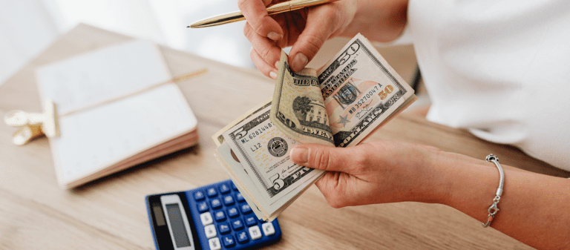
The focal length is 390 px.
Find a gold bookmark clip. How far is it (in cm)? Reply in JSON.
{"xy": [33, 124], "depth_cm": 38.9}
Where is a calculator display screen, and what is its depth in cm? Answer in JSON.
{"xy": [177, 225], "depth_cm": 32.6}
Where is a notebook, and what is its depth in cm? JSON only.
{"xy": [113, 111], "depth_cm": 40.8}
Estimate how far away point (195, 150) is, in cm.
39.2
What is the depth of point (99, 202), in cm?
35.1
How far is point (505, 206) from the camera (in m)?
0.299
